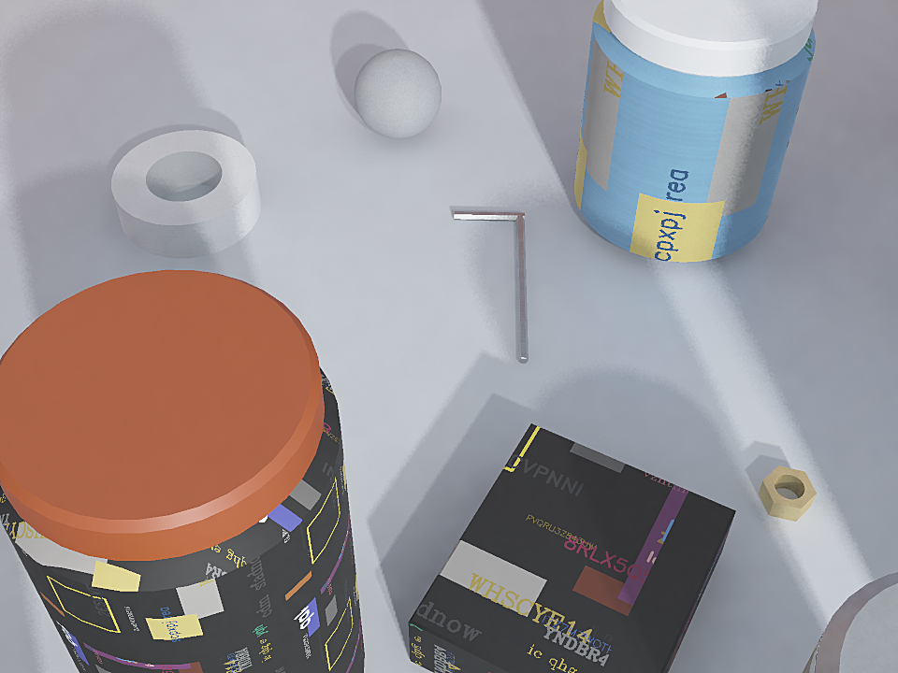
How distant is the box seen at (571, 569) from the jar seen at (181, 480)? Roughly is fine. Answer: The distance separating the jar seen at (181, 480) and the box seen at (571, 569) is roughly 159 mm.
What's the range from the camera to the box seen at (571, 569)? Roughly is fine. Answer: The box seen at (571, 569) appears at a camera distance of 369 mm.
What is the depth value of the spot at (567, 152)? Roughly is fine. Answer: Relative to the camera, the spot at (567, 152) sits at a depth of 541 mm.
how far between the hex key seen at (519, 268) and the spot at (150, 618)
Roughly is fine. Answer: The hex key seen at (519, 268) and the spot at (150, 618) sit about 261 mm from each other.
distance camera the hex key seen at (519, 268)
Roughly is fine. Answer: Relative to the camera, the hex key seen at (519, 268) sits at a depth of 488 mm.
